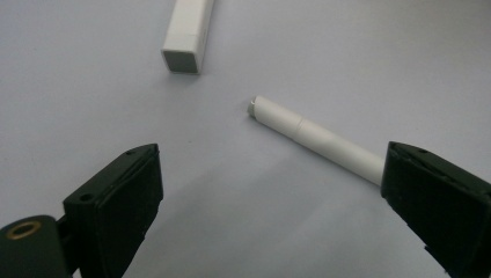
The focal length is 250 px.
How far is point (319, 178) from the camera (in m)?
0.13
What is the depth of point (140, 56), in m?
0.16
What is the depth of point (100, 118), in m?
0.14
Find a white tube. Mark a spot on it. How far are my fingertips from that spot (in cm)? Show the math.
Where the fingertips would meet: at (268, 153), depth ≈ 11.2 cm
White tube: at (307, 133), depth ≈ 12.7 cm
Forward = object depth − fingertip depth = 12.7 − 11.2 = 1.5 cm
Right of the fingertips ≈ 2.1 cm
Down from the fingertips ≈ -0.9 cm
Distance = √(forward² + right² + down²) = √(1.5² + 2.1² + (-0.9)²) = 2.7 cm
